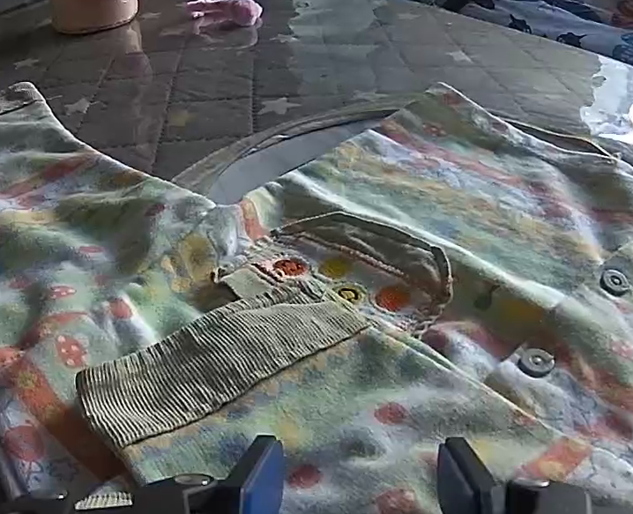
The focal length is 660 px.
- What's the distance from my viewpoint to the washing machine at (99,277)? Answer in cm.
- Not in view
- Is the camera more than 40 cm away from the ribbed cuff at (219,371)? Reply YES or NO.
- NO
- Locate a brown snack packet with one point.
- Not in the image
